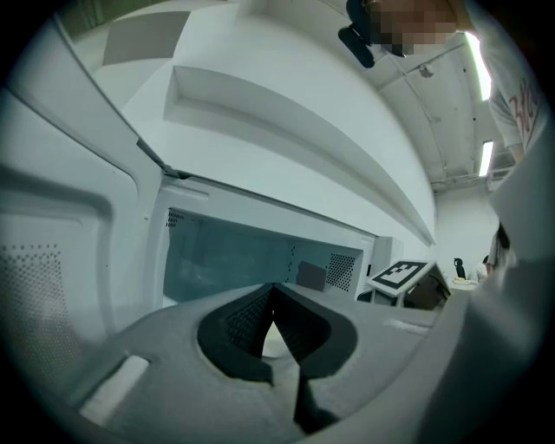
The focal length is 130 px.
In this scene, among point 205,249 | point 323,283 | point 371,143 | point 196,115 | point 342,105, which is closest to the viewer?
point 323,283

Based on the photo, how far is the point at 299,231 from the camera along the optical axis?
0.145 m

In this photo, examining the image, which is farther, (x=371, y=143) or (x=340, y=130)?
(x=371, y=143)

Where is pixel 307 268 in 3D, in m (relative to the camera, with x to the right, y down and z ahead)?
(0.088, 0.128, 0.328)

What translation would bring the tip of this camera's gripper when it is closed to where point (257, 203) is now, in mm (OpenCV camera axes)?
(-23, -70, 16)

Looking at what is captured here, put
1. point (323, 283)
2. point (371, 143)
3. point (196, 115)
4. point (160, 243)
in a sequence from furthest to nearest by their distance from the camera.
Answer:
point (371, 143)
point (196, 115)
point (323, 283)
point (160, 243)

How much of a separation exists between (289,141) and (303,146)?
0.078 meters

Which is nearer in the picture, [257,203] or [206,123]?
[257,203]

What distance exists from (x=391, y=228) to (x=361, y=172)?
0.665 meters

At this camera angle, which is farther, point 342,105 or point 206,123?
point 342,105

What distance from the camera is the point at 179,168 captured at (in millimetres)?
377

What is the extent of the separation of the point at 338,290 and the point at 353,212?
0.617 metres

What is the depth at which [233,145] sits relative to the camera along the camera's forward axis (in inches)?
17.92

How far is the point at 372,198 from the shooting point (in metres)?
0.817

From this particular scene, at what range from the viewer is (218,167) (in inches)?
16.93

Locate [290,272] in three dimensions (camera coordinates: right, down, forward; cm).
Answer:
(5.4, 16.7, 39.6)

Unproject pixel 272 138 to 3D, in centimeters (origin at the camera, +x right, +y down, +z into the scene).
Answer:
(-0.5, -36.2, 52.4)

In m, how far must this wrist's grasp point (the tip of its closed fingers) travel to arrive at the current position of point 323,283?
0.207

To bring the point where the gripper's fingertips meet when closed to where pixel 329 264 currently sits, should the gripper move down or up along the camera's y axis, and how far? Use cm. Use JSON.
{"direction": "down", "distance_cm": 4.3}

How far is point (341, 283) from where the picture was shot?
0.741 feet

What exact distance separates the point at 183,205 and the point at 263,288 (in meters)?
0.097

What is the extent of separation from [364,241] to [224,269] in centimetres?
35.7

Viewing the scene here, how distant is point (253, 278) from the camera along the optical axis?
0.386 meters

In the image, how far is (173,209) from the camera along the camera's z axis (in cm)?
10.0

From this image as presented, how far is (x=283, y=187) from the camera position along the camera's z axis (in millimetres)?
528

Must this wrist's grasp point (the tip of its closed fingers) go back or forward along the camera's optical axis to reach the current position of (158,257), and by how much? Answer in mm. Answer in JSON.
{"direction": "back", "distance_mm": 19}

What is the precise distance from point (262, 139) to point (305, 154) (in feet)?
0.728
